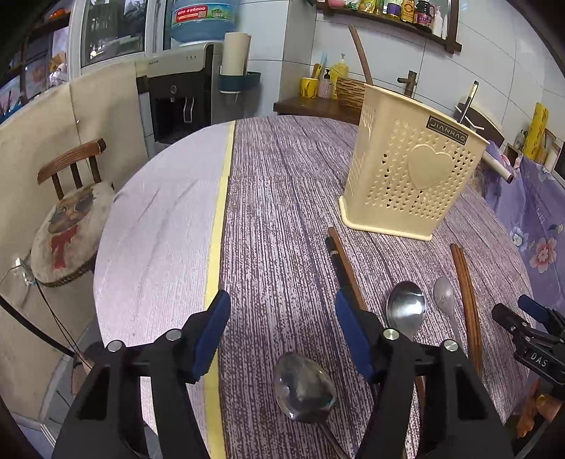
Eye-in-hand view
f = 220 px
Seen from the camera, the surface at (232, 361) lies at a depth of 13.2 centimetres.
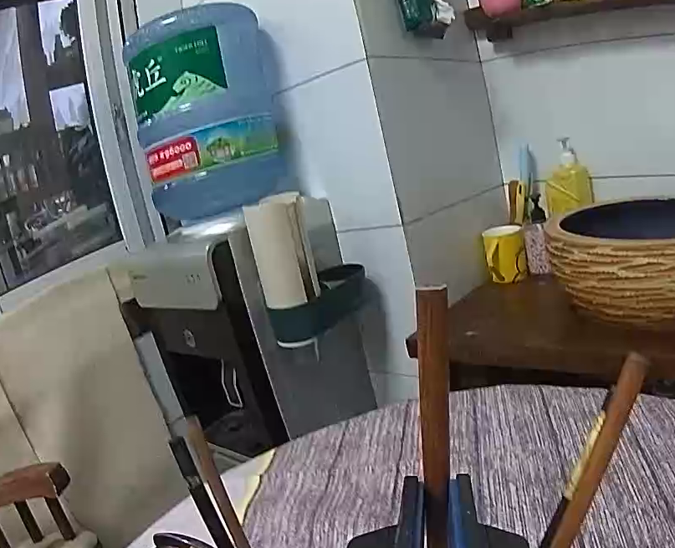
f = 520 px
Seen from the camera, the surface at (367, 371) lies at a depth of 105.7 centimetres.
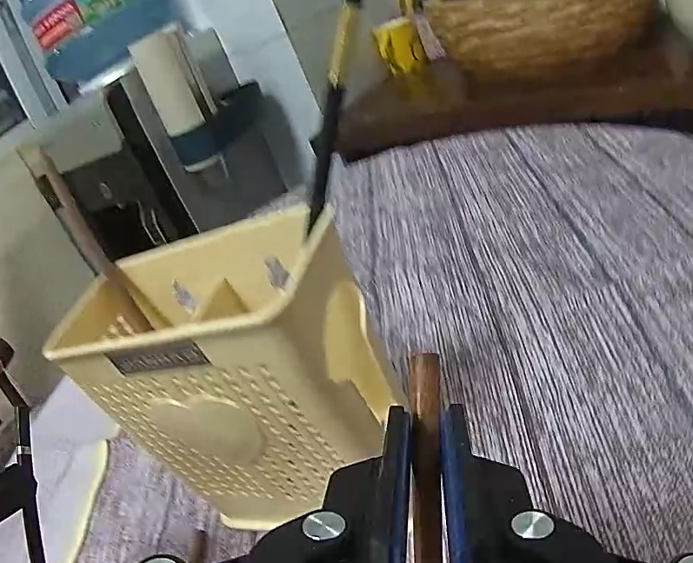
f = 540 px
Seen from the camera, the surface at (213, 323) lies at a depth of 17.5 centimetres.
